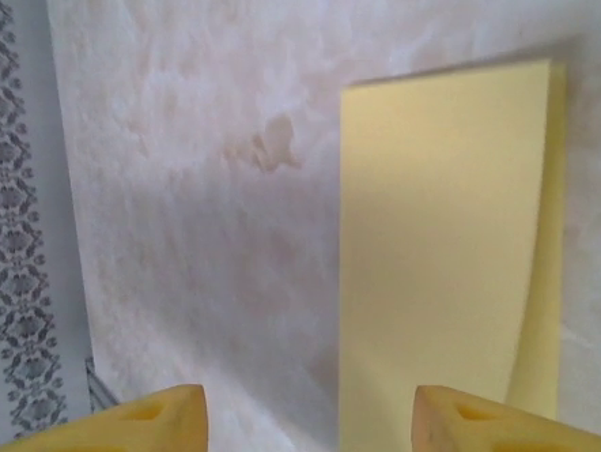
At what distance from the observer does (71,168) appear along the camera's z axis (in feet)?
2.218

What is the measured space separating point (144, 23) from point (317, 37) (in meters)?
0.221

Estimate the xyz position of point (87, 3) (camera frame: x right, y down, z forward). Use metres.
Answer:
(-0.208, -0.217, 0.514)

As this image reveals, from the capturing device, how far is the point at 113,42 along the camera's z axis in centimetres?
46.8

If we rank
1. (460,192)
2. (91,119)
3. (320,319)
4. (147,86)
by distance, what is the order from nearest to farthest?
(460,192), (320,319), (147,86), (91,119)

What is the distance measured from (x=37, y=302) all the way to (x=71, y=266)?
0.065 m

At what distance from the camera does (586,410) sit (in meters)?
0.153

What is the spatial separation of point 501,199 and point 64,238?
70.4 cm

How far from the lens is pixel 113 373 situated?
64.9cm

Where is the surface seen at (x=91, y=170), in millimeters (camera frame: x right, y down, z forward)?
(-231, -61, 592)

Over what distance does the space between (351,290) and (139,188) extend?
286 mm

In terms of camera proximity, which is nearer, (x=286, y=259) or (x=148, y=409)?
(x=148, y=409)

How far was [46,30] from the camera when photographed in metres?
0.719

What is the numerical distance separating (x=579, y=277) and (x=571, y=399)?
3.8 centimetres

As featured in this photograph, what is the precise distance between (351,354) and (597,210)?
132 millimetres

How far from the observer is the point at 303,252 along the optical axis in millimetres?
263

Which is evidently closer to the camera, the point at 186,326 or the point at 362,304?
the point at 362,304

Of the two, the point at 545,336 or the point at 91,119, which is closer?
the point at 545,336

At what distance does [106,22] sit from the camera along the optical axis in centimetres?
47.4

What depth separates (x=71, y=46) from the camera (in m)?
0.596

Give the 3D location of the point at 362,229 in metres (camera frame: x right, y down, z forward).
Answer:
(0.026, 0.001, 0.224)

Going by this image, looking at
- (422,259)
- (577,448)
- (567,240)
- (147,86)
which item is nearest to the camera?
(577,448)

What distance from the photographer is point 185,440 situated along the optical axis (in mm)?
80
